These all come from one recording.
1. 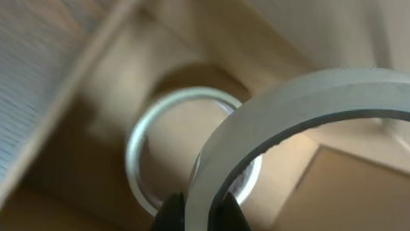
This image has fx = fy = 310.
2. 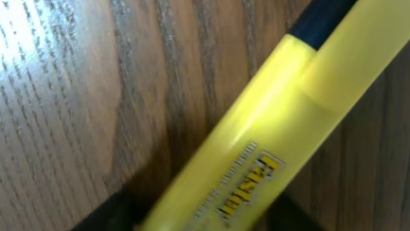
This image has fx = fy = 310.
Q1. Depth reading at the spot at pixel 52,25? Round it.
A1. 0.08 m

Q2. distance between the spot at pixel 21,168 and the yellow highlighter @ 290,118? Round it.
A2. 0.08 m

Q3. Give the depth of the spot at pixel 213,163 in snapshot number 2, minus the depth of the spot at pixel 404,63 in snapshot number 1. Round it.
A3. -0.08 m

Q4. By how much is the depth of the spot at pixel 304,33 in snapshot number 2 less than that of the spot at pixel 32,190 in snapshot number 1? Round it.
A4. 0.11 m

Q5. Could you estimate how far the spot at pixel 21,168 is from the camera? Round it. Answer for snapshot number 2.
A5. 0.09 m

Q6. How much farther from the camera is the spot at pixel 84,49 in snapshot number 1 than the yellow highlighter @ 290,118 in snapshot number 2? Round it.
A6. 0.11 m

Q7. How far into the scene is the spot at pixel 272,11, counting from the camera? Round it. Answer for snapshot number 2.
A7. 0.08 m

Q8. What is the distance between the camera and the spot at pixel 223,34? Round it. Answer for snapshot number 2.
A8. 0.08 m

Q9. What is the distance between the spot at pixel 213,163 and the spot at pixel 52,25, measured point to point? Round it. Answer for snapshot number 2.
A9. 0.05 m

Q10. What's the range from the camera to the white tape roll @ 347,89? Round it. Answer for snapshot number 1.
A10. 0.07 m

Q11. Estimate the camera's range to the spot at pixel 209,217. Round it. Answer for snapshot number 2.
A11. 0.08 m

